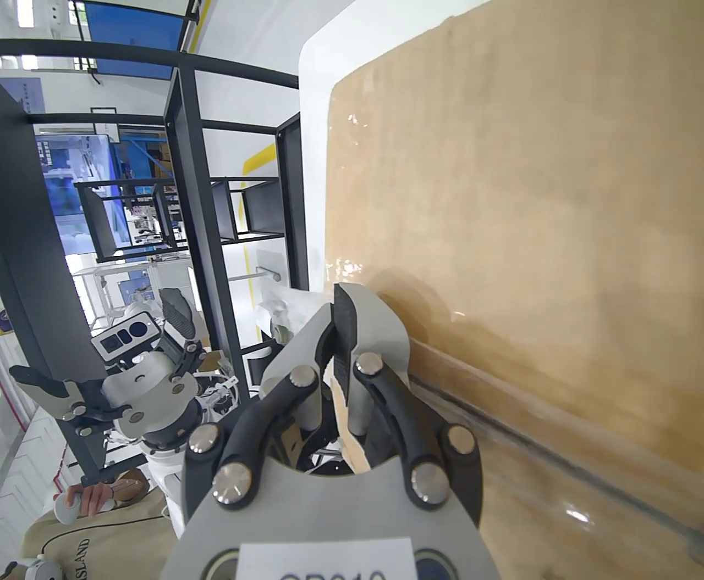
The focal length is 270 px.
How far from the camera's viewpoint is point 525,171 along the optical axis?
0.061 metres

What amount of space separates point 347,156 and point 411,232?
1.93 inches

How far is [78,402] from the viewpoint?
193mm

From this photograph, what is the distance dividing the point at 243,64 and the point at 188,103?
5.73 inches

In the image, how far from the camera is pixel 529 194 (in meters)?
0.061

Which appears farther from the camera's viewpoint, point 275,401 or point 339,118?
point 339,118

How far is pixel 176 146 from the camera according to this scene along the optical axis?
0.672 metres

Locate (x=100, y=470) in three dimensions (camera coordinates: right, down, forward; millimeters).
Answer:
(-479, 353, 492)

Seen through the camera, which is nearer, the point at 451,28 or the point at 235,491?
the point at 235,491

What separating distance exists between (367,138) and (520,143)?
62 mm

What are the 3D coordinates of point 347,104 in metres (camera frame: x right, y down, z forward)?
(0.002, -0.083, 0.114)

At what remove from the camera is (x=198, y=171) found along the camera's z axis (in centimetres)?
48.5

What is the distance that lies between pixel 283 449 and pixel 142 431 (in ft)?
0.826

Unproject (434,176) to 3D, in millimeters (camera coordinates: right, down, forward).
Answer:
(29, -36, 83)

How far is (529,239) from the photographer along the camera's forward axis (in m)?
0.062

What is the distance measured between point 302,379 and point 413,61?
114mm

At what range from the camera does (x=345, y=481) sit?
0.057 m

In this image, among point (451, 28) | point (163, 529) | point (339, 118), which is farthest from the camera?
point (163, 529)

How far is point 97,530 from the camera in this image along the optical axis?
588 mm

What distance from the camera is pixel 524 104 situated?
61 mm

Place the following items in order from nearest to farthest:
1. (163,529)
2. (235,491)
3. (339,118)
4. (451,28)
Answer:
1. (235,491)
2. (451,28)
3. (339,118)
4. (163,529)

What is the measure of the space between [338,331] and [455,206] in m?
0.063

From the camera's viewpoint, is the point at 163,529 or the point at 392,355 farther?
the point at 163,529
